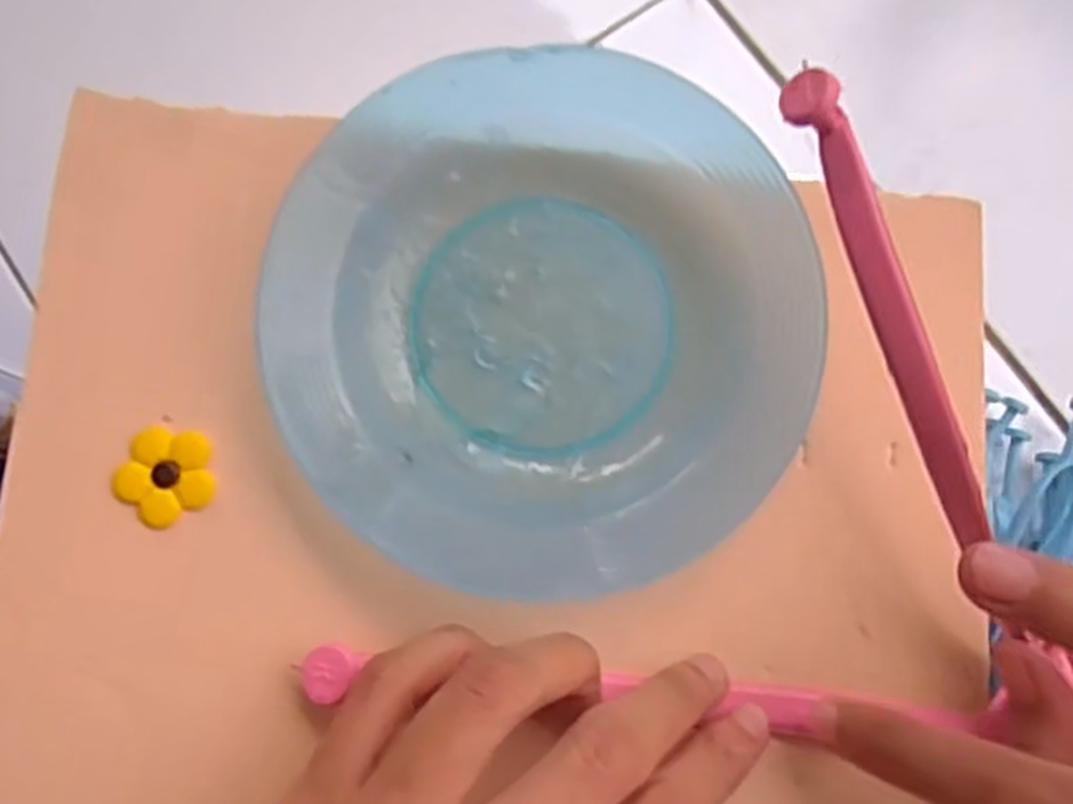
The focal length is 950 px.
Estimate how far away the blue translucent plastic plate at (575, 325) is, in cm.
23.3
